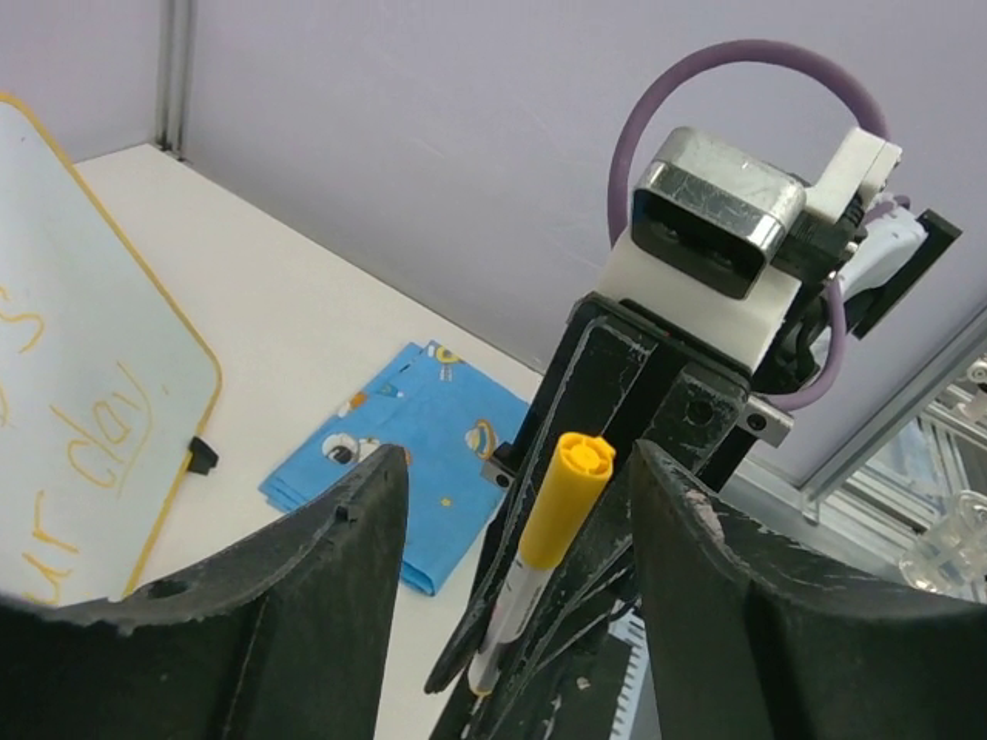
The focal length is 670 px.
Query: Is the whiteboard at x=40, y=369 left or right of the gripper, and by how much? (in m) A rough figure will do.
Result: Left: 0.31 meters.
Query: How far does the TCP still need to travel forward to reach the level of the whiteboard at x=40, y=369? (in m) A rough figure will do.
Result: 0.19 meters.
Query: How far from the camera would you say the yellow marker at x=580, y=469 is? (in m) A rough figure will do.
Result: 0.13 meters.
Query: Do we move right or left to line up with the yellow marker at x=580, y=469?
Result: Right.
